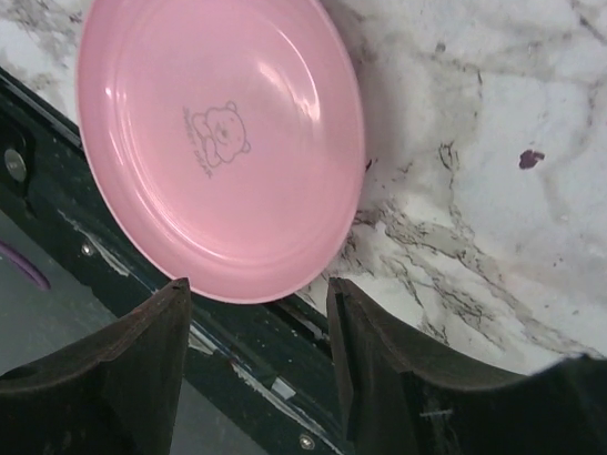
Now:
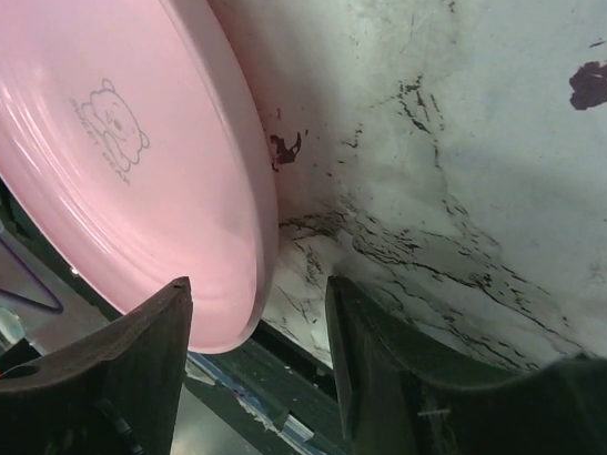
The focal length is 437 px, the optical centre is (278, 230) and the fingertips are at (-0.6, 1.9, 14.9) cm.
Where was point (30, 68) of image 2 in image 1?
[157, 78]
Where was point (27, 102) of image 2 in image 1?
[137, 103]
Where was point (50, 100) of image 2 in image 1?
[163, 105]
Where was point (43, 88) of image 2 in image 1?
[161, 95]
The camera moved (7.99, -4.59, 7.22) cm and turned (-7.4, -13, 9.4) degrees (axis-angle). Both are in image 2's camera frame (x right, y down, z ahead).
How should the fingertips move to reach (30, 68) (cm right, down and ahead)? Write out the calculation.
Match in image 1: (157, 78)
Lens distortion: small
Without the rotation = (157, 78) rotated by (7.4, 13, -9.4) degrees = (228, 34)
Disparity in x = 228 − 30 = 198 px
Pixels from centre = 228 − 278 = -50 px
Depth = (focal length × move right − pixels from centre × move ahead) ÷ disparity = (437 × 7.99 − (-50) × 7.22) ÷ 198 = (3491.63 − (-361)) ÷ 198 = 3852.63 ÷ 198 = 19.5 cm
Right of the camera ≈ -11.3 cm
Down from the camera ≈ -7.3 cm
Offset = (right, down, depth) − fingertips = (-11.3, -7.3, 19.5) − (-0.6, 1.9, 14.9) = (-10.7, -9.2, 4.6) cm
If I closed now, would that point be between the fingertips? no
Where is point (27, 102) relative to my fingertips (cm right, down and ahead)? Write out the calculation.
Match in image 1: (137, 103)
Lens distortion: small
Without the rotation = (137, 103) rotated by (7.4, 13, -9.4) degrees = (214, 65)
Disparity in x = 214 − 27 = 187 px
Pixels from centre = 214 − 278 = -64 px
Depth = (focal length × move right − pixels from centre × move ahead) ÷ disparity = (437 × 7.99 − (-64) × 7.22) ÷ 187 = (3491.63 − (-462.08)) ÷ 187 = 3953.71 ÷ 187 = 21.1 cm
Right of the camera ≈ -12.3 cm
Down from the camera ≈ -6.3 cm
Offset = (right, down, depth) − fingertips = (-12.3, -6.3, 21.1) − (-0.6, 1.9, 14.9) = (-11.7, -8.2, 6.2) cm
If I closed now, would that point be between the fingertips? no
